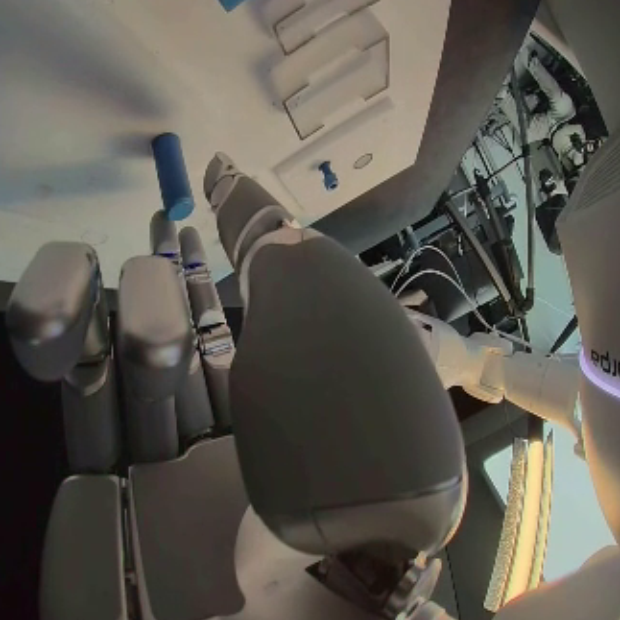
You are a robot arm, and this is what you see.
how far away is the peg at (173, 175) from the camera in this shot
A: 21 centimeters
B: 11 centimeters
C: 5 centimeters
B: 11 centimeters
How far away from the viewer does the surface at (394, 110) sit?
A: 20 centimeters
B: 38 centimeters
A: 20 centimeters
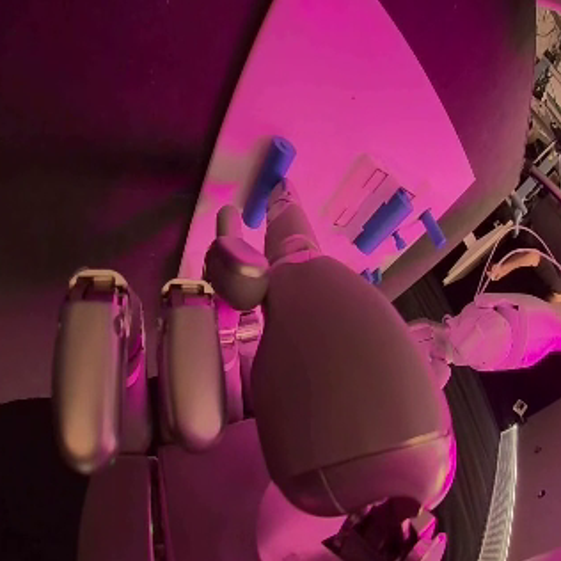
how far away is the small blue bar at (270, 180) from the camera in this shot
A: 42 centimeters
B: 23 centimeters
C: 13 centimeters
C: 13 centimeters
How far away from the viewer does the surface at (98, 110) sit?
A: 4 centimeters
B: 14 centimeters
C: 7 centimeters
C: 7 centimeters
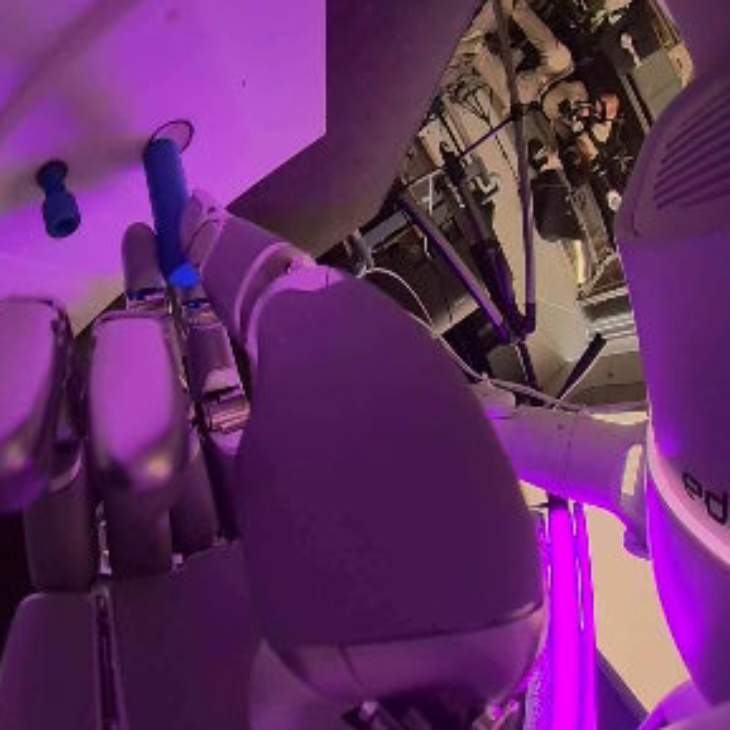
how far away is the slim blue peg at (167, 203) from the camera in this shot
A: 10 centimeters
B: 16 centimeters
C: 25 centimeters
A: 10 centimeters
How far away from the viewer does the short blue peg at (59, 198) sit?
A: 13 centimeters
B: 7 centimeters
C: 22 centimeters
B: 7 centimeters
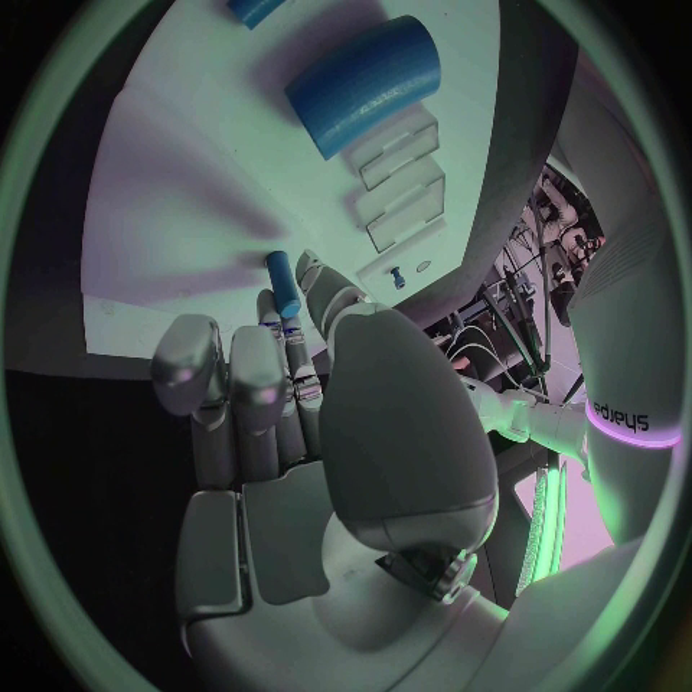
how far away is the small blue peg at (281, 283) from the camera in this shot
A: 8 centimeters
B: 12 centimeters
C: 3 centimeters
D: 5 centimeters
B: 12 centimeters
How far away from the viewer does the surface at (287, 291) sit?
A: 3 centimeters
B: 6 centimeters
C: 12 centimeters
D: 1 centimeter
C: 12 centimeters
